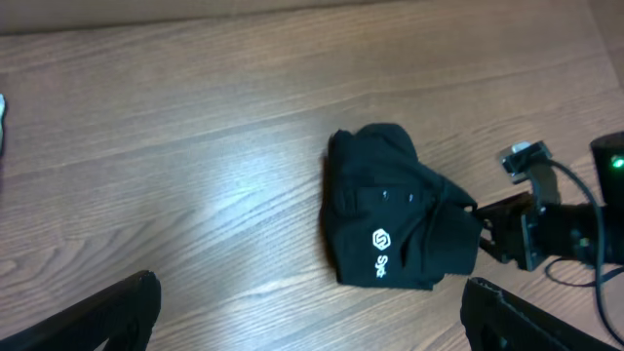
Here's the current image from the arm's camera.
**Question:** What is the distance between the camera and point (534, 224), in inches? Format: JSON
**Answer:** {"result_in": 13.3}

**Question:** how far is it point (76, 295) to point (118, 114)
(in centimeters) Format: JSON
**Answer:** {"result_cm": 21.6}

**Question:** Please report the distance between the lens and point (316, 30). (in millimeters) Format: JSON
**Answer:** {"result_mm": 500}

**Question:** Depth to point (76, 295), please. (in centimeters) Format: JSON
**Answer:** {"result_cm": 34.9}

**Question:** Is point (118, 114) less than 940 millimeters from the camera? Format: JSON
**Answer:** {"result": true}

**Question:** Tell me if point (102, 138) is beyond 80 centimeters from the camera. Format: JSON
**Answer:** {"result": false}

